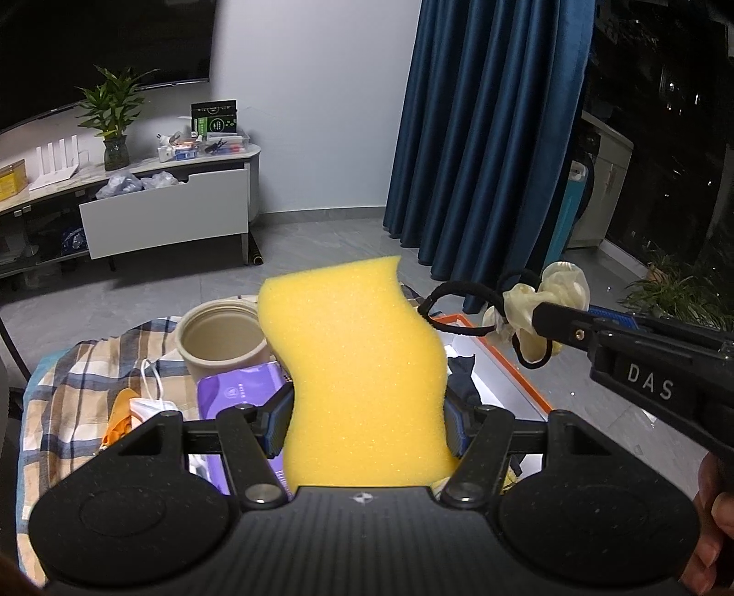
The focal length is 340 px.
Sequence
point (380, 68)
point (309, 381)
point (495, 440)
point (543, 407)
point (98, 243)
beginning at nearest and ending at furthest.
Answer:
point (495, 440) → point (309, 381) → point (543, 407) → point (98, 243) → point (380, 68)

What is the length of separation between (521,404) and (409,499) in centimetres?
32.4

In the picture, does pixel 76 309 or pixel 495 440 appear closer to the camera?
pixel 495 440

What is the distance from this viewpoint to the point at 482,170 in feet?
3.50

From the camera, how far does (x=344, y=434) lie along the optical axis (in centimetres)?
11.3

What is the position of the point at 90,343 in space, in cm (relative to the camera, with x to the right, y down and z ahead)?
(-38.8, 4.6, 35.8)

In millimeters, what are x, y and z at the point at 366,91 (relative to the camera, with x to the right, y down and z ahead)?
(-1, -1103, 1447)

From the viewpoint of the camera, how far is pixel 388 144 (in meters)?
1.69

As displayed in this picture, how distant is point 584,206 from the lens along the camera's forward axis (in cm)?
167.9

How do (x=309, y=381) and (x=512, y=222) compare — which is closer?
(x=309, y=381)

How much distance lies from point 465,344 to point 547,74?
36.91 inches

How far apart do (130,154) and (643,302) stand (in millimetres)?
2734

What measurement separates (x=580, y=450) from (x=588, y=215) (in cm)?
253.2

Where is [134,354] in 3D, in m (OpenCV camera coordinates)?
(-0.302, 0.056, 0.364)

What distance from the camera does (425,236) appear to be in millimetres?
1466

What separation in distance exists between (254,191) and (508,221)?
954 millimetres

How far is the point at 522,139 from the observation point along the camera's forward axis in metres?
0.88

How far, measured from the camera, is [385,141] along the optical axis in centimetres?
167.3

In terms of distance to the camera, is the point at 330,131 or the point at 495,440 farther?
the point at 330,131

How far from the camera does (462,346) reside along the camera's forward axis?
423mm

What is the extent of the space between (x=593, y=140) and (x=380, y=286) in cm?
217.8

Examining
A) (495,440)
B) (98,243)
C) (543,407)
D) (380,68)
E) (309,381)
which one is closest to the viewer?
(495,440)

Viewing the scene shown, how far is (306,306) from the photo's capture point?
0.13m
